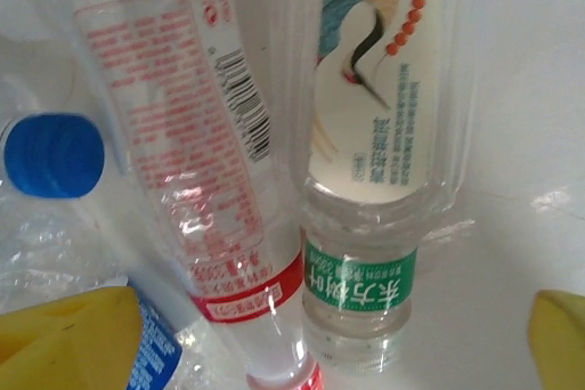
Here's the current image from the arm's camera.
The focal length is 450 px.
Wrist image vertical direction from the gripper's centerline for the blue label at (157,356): down
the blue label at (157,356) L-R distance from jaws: 72 mm to the left
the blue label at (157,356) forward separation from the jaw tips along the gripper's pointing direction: 55 mm
